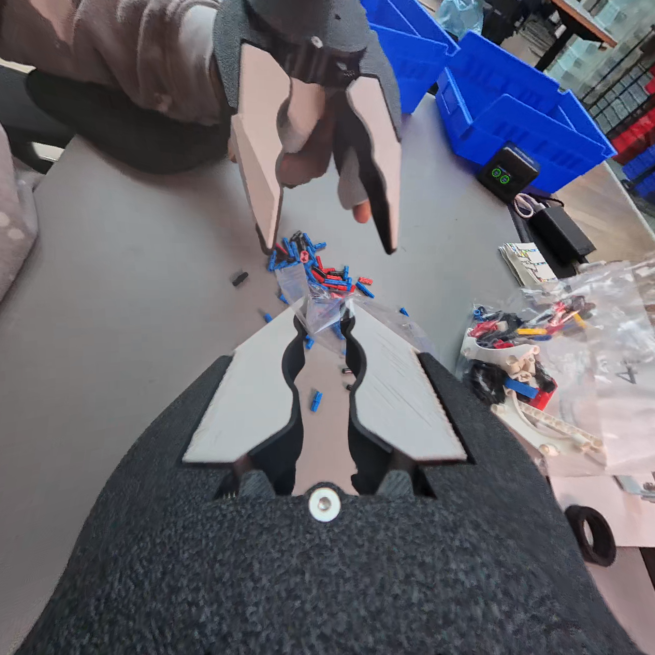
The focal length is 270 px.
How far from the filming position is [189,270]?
0.763ft

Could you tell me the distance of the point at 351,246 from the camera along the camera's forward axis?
31.2cm

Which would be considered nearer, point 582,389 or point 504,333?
point 582,389

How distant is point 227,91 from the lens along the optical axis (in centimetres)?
13.0

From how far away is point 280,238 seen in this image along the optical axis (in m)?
0.28

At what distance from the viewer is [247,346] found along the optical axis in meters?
0.10

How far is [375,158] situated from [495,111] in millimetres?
434

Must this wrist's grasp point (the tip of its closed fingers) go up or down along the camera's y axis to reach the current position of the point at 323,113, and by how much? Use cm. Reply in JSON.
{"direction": "up", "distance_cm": 12.8}

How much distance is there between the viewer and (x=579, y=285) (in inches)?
9.41

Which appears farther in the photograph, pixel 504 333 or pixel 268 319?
pixel 504 333

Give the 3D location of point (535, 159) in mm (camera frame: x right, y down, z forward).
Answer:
(385, -311, 508)

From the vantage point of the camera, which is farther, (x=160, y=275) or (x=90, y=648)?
(x=160, y=275)

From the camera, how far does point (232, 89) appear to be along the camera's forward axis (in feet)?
0.43

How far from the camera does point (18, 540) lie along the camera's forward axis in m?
0.14

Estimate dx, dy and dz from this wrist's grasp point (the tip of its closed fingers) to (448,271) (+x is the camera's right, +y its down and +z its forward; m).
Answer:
(0.155, -0.057, 0.200)

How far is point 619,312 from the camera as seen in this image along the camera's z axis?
0.22m

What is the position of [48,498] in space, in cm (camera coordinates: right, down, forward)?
(-15.2, 9.3, 14.9)

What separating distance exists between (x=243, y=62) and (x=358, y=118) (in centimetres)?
6.3

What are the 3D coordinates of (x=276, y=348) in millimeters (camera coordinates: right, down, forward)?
(-18, 8, 97)

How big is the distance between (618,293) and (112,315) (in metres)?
0.39

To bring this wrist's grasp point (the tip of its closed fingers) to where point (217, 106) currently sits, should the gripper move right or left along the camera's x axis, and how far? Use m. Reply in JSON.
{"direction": "left", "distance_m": 0.092}

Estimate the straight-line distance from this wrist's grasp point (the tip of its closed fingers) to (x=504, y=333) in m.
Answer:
0.21

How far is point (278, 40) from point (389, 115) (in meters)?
0.07

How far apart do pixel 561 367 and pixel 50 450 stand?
14.81 inches

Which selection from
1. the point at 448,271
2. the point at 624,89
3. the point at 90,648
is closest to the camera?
the point at 90,648

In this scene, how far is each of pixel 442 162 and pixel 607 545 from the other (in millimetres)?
531

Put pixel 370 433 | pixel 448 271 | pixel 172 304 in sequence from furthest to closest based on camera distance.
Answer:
1. pixel 448 271
2. pixel 172 304
3. pixel 370 433
